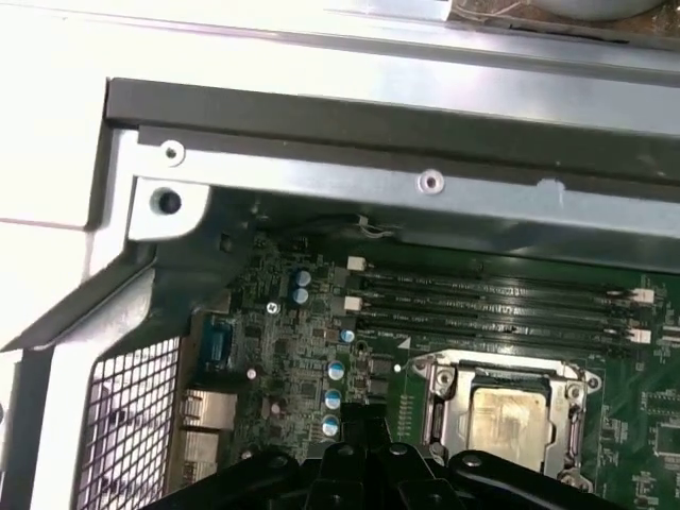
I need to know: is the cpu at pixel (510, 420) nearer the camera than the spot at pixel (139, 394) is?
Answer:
No
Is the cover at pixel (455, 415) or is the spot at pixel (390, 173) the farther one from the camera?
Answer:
The cover at pixel (455, 415)
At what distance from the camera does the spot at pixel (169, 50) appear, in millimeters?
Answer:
255 millimeters
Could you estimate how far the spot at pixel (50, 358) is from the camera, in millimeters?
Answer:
95 millimeters
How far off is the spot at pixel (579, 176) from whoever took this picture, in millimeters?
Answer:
80 millimeters
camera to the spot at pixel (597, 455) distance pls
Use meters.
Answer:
0.224 meters
